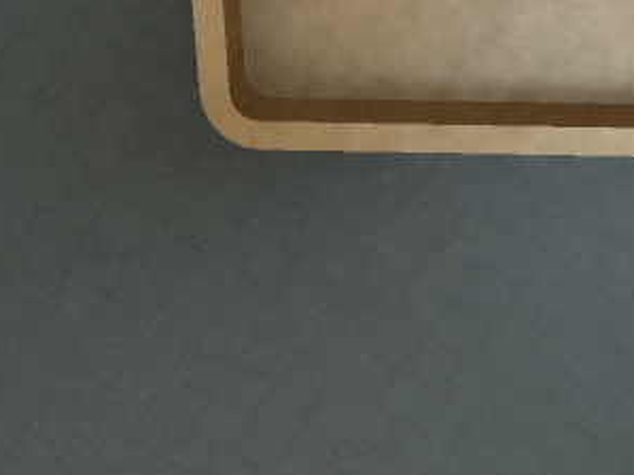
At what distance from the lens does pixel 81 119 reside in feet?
0.688

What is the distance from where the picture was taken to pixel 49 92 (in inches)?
8.20

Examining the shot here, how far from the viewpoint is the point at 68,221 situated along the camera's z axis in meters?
0.218

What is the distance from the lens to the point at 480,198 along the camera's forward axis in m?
0.206

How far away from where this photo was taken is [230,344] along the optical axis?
0.739 feet

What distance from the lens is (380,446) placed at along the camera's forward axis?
231 mm

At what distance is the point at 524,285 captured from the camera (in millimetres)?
212
